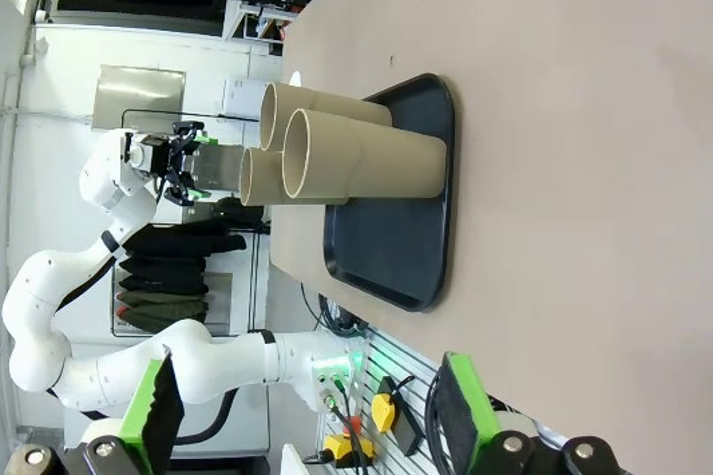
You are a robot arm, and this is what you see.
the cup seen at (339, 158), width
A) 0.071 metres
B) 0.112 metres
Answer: A) 0.071 metres
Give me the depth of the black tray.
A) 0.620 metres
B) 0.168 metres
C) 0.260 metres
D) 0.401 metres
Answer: A) 0.620 metres
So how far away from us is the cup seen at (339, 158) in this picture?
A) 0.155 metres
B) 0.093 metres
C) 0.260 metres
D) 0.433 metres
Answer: D) 0.433 metres
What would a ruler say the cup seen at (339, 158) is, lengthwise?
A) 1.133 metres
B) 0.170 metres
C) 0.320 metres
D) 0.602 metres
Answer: B) 0.170 metres
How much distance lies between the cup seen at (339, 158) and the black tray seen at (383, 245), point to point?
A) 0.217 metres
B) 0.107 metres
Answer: A) 0.217 metres
